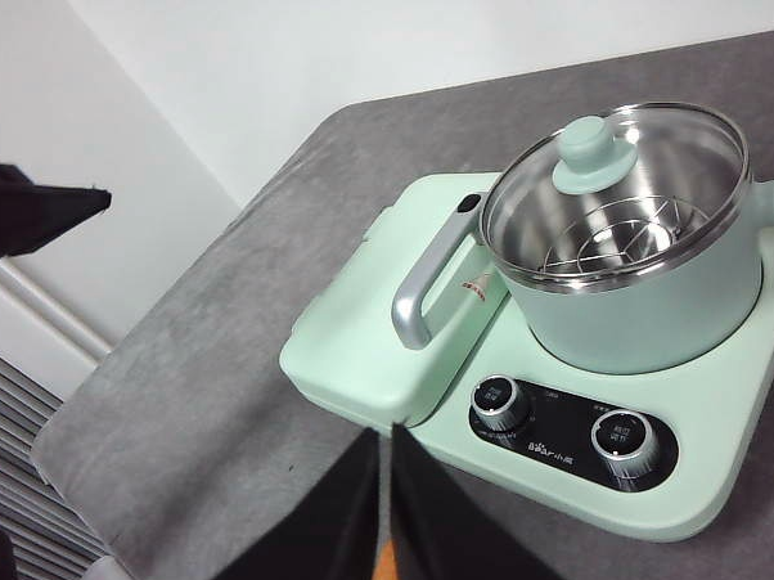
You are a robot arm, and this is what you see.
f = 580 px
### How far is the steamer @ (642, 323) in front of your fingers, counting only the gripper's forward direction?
approx. 20.4 cm

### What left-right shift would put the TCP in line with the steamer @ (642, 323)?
right 14.9 cm

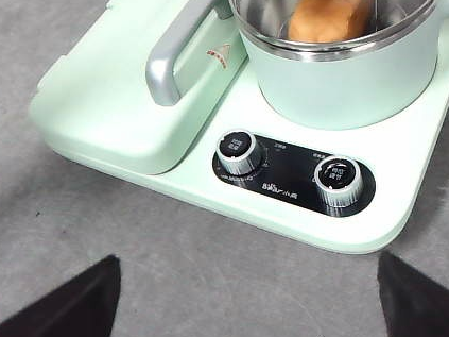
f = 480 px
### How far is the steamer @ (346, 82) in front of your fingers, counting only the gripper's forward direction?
approx. 23.4 cm

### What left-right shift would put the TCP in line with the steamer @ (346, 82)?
right 7.0 cm

